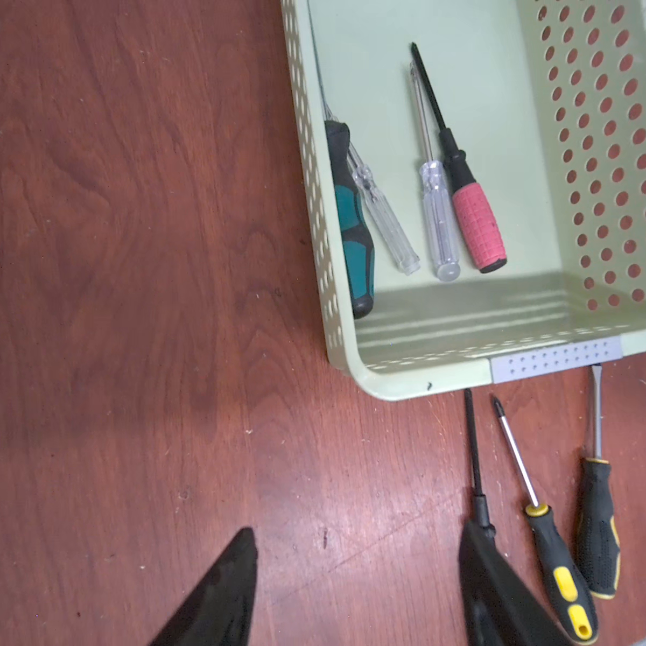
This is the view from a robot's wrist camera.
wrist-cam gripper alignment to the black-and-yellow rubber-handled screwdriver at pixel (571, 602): 0.135 metres right, 0.166 metres down
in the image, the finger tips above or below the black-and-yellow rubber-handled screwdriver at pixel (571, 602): above
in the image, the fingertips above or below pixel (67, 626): above
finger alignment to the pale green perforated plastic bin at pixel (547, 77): 0.139 metres right, 0.122 metres up
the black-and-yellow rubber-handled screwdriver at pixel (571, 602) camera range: 0.233 metres
